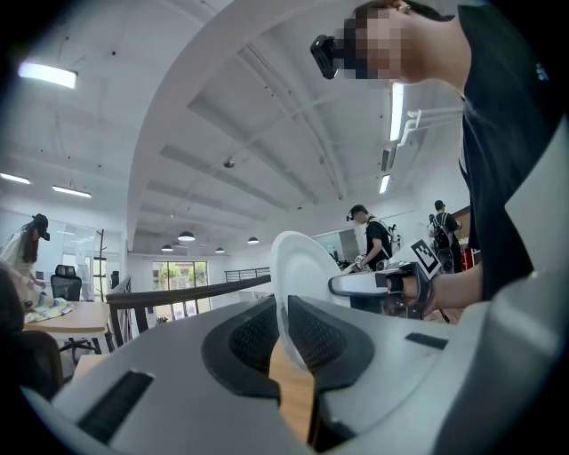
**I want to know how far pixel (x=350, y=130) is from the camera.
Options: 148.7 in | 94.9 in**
94.9 in

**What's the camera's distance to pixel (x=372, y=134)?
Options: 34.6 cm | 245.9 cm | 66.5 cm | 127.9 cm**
245.9 cm

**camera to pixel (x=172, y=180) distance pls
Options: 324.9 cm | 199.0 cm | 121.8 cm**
324.9 cm

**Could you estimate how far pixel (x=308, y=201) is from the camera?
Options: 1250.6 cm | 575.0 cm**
575.0 cm

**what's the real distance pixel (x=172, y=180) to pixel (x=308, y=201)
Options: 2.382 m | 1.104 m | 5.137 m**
5.137 m

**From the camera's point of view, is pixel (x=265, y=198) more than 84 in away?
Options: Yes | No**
Yes

